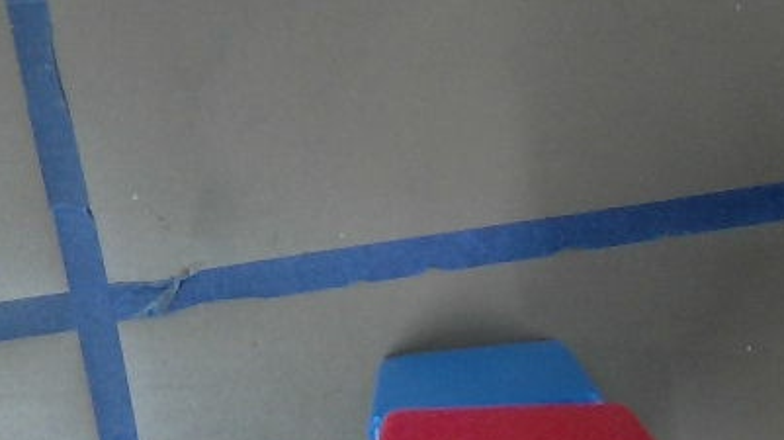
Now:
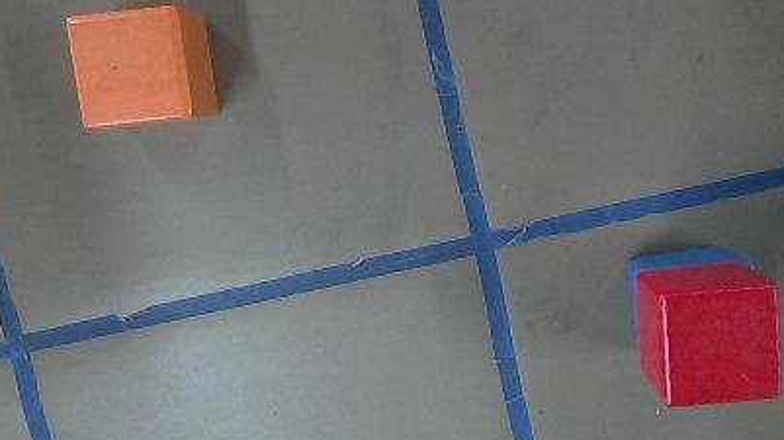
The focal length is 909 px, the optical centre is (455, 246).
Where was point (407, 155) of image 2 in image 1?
out of view
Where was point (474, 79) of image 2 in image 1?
out of view
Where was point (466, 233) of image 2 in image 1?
[59, 285]
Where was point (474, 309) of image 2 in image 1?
[72, 438]
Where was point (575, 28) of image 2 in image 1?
out of view
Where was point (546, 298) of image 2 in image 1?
[218, 423]
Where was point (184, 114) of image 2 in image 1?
out of view
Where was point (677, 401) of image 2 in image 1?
out of view
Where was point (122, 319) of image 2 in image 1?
out of view
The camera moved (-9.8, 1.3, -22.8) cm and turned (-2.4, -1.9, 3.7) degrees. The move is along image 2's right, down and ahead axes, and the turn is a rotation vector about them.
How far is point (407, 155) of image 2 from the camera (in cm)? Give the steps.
Same point in image 1: out of view, so can't triangulate
Depth ≈ 45.5 cm
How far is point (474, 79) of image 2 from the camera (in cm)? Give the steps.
Same point in image 1: out of view, so can't triangulate
Depth ≈ 44.9 cm
